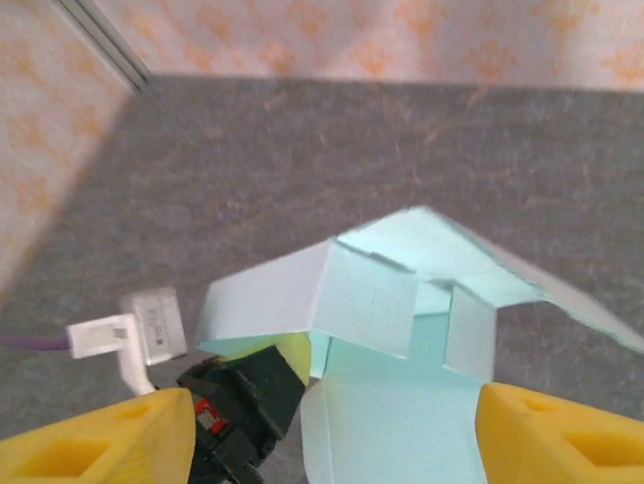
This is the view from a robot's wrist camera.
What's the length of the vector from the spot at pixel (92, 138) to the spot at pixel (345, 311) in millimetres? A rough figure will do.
About 702 mm.
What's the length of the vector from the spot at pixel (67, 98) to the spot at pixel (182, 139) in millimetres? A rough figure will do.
About 193 mm.
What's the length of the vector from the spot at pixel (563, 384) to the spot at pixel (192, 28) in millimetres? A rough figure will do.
About 630 mm.
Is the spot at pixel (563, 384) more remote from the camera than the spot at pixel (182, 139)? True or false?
False.
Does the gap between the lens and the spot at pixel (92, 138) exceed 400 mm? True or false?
True.
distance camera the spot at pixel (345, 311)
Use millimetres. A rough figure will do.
About 172 mm.
